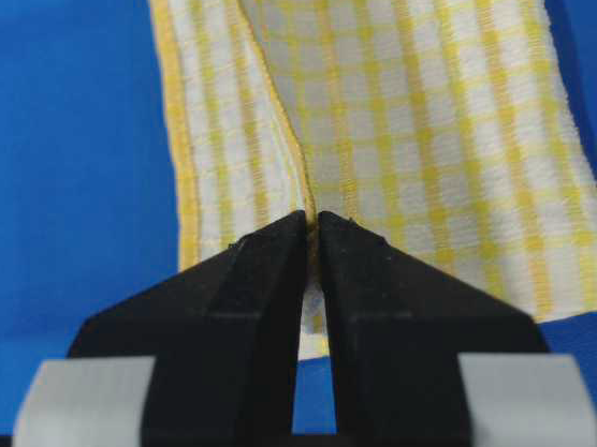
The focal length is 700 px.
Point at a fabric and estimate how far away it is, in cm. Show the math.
Location: (366, 80)
Endpoints: (170, 129), (574, 129)
Apparent size = 574 − 170 = 404 px
Real size ≈ 12.9 cm
Depth = focal length × real size / apparent size = 700 × 12.9 / 404 = 22.4 cm
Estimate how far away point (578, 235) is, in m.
0.20
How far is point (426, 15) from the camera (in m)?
0.22
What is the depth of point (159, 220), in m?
0.24
